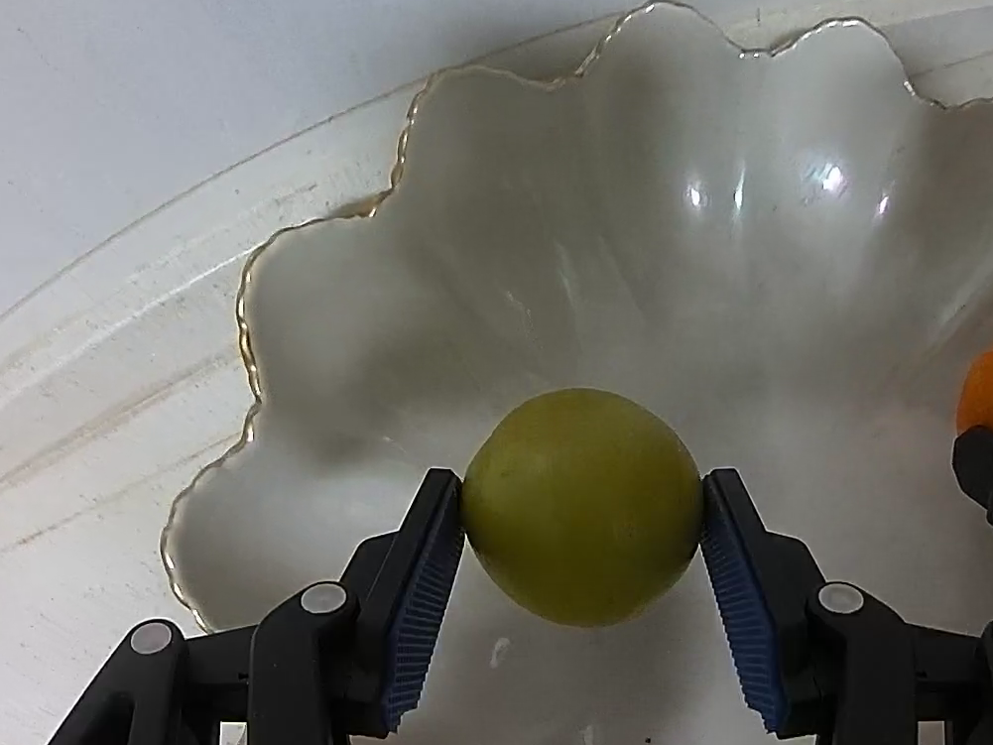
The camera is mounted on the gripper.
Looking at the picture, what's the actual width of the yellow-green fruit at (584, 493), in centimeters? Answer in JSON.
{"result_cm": 4.2}

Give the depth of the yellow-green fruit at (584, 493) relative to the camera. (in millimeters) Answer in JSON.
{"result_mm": 96}

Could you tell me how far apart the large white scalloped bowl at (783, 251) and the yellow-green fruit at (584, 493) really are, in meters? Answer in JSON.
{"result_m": 0.122}

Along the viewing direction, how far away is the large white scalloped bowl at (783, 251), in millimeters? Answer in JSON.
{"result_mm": 187}

